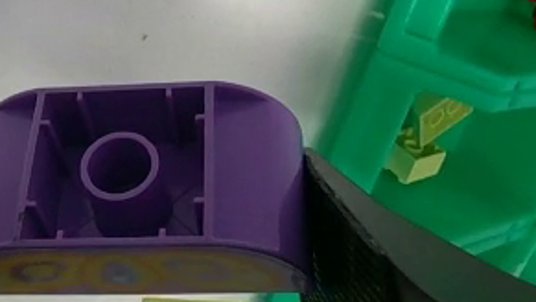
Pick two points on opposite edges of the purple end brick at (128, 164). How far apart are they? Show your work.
Actual span ≈ 3.4 cm
Edge pixels: (128, 87), (128, 291)
Apparent span = 291 - 87 = 204 px
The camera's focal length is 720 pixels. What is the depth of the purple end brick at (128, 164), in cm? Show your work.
Distance from the camera = focal length · actual span / apparent span = 720 · 3.4 / 204 = 12.0 cm
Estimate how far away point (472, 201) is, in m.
0.49
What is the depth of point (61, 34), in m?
0.32
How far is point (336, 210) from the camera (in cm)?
10.7
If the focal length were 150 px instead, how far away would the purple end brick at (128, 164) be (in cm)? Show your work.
Distance from the camera = focal length · actual span / apparent span = 150 · 3.4 / 204 = 2.5 cm
